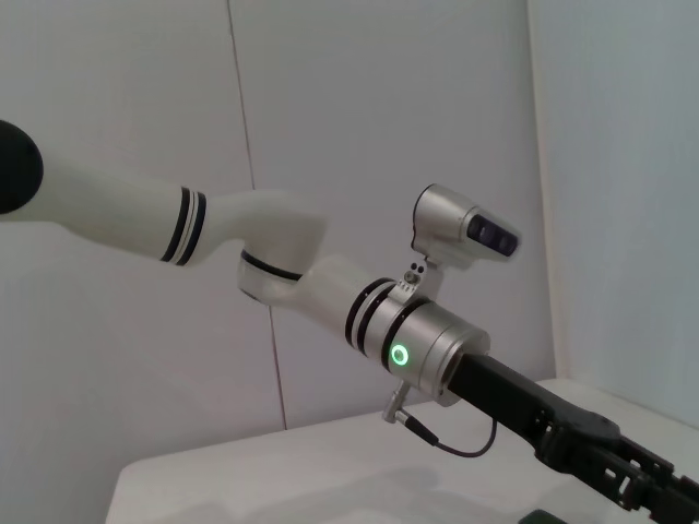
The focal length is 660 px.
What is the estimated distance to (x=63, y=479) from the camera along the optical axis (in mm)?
721

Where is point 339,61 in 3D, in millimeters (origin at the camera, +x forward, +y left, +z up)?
(736, 20, 225)

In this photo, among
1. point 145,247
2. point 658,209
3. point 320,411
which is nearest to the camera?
point 145,247

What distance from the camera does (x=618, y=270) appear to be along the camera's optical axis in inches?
28.57

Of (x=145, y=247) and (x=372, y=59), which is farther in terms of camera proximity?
(x=372, y=59)

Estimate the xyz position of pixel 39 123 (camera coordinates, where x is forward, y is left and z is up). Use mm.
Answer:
(670, 318, 140)

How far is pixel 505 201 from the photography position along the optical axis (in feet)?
2.65

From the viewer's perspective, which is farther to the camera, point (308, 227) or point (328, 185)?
point (328, 185)

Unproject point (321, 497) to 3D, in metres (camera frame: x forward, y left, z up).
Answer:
(0.584, 0.031, -0.205)

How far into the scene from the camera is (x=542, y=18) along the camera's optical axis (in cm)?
77.0

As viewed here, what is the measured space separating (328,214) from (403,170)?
0.338ft

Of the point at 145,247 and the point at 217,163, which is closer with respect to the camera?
the point at 145,247

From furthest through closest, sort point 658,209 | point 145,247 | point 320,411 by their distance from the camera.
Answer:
point 320,411 > point 658,209 > point 145,247

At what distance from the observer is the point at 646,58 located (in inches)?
25.47

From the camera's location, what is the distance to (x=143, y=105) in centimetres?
69.2

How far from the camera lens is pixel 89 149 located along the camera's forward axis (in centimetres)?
68.4

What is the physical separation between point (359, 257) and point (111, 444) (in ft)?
1.12

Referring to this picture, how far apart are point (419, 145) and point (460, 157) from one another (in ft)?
0.17

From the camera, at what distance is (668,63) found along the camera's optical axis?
624 millimetres

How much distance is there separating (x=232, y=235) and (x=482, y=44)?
45.0 cm

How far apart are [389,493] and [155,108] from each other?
449 millimetres

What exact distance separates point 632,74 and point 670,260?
0.19 meters

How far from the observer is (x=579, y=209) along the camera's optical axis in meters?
0.77
